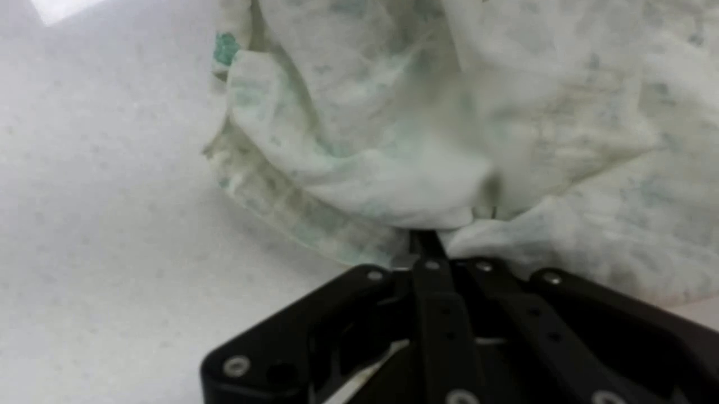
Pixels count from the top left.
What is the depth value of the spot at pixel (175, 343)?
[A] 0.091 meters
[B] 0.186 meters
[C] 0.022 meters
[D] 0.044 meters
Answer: B
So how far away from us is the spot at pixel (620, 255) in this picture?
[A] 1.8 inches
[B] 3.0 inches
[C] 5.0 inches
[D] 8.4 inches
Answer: C
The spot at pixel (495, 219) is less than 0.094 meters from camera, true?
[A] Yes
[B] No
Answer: B
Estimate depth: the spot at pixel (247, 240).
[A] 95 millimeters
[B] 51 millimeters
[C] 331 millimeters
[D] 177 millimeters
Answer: D
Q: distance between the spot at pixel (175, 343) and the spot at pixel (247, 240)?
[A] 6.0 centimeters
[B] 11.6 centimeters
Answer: A
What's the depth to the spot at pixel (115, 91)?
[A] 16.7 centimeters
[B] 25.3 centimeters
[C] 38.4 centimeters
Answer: A
